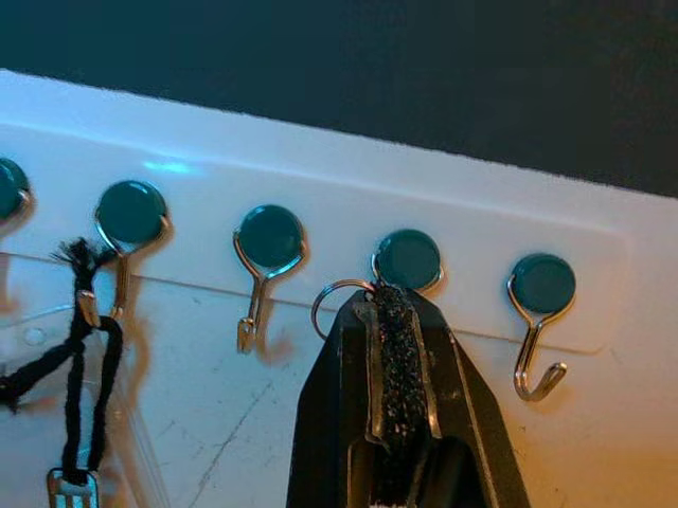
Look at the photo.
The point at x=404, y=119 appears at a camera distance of 129 millimetres.
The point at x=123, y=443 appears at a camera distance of 128 millimetres.
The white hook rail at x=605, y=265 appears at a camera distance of 129 millimetres.
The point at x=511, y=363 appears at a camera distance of 130 millimetres.
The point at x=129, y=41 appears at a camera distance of 129 millimetres.
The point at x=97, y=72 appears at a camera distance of 129 millimetres.
